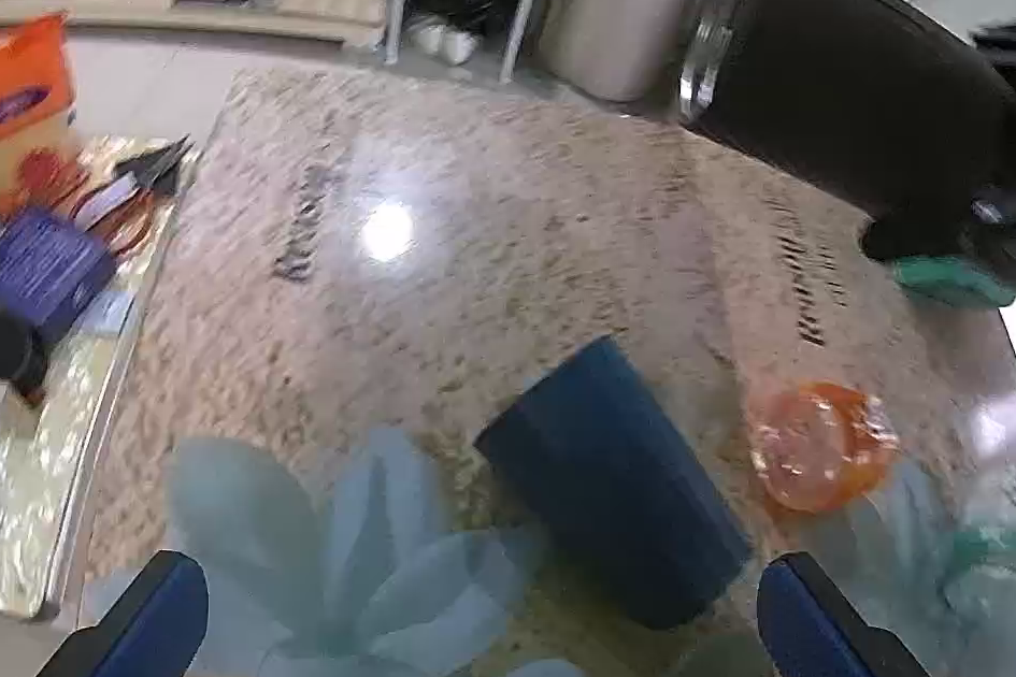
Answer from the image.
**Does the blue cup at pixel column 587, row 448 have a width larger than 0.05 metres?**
Yes

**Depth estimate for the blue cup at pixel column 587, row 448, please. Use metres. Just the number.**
0.256

